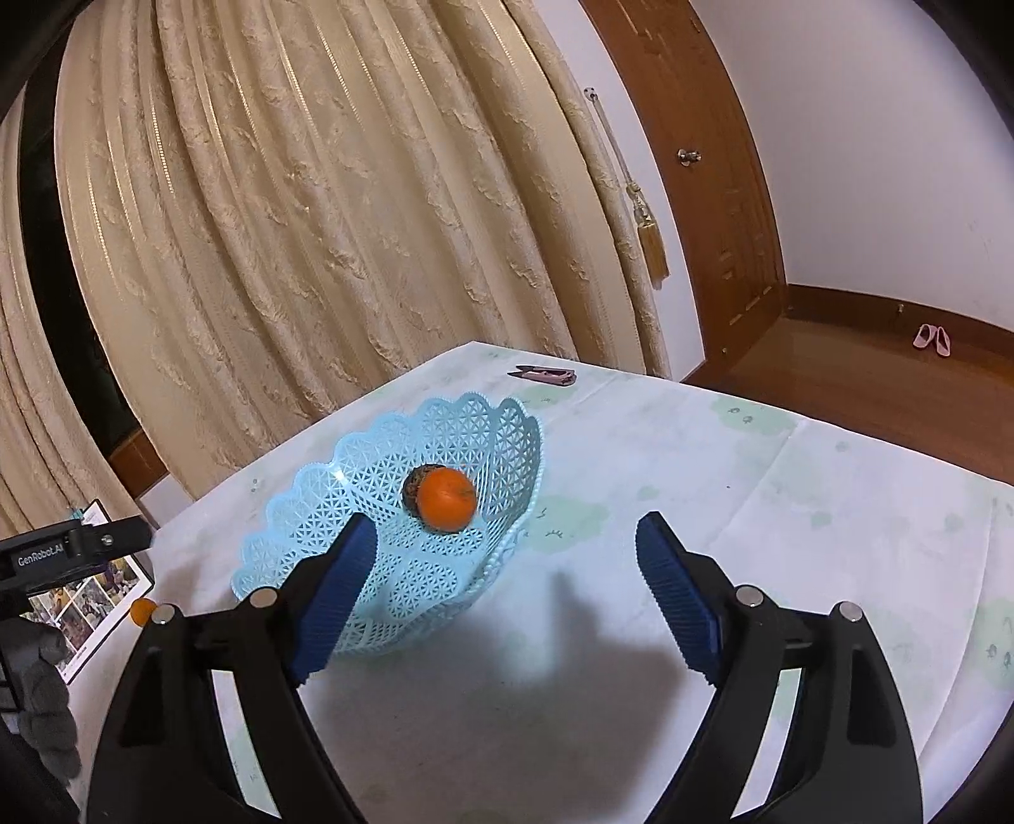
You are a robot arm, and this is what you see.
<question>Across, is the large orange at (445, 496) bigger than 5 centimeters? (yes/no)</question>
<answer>No.</answer>
